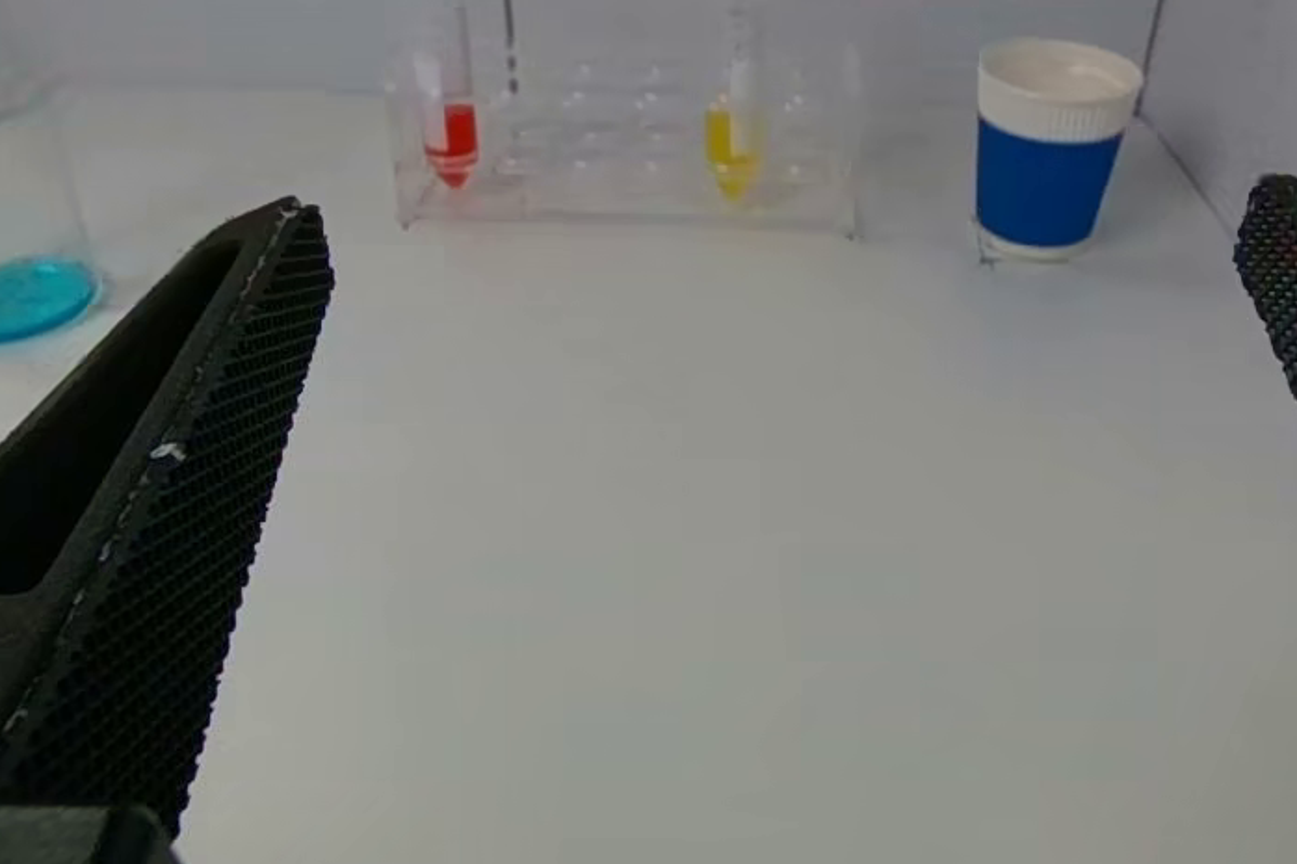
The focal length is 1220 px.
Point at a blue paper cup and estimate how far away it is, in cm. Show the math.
Location: (1058, 86)
Edges: (1056, 259), (1060, 42)
Apparent size = √((1060 − 1056)² + (259 − 42)²) = 217 px
Actual size ≈ 10.9 cm
Depth = focal length × actual size / apparent size = 1220 × 10.9 / 217 = 61.3 cm
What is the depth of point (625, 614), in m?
0.40
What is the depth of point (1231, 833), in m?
0.33
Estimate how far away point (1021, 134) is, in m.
0.56
